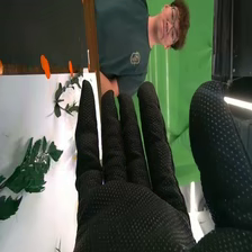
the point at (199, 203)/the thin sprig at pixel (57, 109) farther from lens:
The point at (199, 203).
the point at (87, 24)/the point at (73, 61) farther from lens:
The point at (87, 24).
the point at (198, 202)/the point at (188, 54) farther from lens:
The point at (198, 202).
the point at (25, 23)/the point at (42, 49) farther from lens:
The point at (42, 49).
